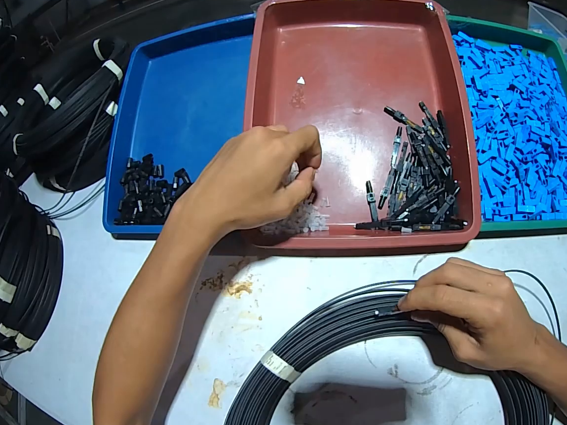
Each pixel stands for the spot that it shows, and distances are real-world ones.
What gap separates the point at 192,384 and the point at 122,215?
253 millimetres

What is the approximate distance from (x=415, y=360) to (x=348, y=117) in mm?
299

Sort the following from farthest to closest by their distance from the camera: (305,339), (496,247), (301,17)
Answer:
(301,17) > (496,247) > (305,339)

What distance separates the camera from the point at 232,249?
0.360 meters

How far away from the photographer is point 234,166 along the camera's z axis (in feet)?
0.790

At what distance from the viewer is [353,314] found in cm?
24.6

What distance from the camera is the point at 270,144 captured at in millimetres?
242

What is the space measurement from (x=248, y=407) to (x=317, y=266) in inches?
6.74

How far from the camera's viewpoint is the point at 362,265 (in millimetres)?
328

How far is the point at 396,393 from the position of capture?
249 millimetres

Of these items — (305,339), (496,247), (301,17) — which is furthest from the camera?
(301,17)

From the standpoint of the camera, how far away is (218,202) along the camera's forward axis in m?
0.239

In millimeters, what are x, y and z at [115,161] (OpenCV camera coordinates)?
(-253, -74, 400)

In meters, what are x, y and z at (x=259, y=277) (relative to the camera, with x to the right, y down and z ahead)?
(-0.028, 0.074, 0.341)

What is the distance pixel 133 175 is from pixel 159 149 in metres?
0.056

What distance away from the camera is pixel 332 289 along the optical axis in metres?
0.320

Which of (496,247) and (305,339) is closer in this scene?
(305,339)

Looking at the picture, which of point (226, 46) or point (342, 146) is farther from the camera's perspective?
point (226, 46)

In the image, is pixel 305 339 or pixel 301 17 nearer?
pixel 305 339

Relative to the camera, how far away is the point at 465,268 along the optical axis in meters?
0.199

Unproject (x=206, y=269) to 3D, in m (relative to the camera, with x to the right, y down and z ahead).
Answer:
(-0.094, 0.068, 0.356)

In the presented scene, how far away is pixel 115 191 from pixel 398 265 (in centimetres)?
39.6

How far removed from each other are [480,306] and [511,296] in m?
0.033
